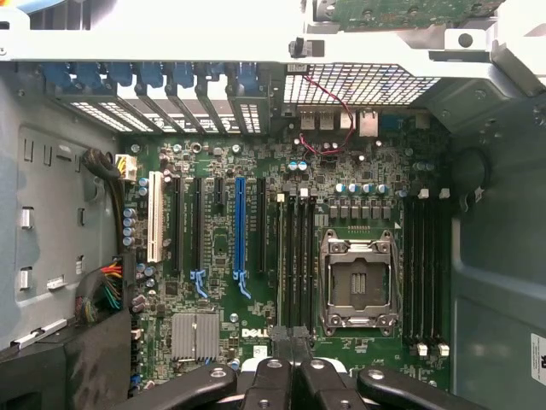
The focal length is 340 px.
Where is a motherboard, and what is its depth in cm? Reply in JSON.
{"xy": [257, 234], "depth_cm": 33.2}
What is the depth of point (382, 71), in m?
0.230
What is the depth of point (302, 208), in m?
0.329
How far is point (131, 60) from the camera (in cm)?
18.4
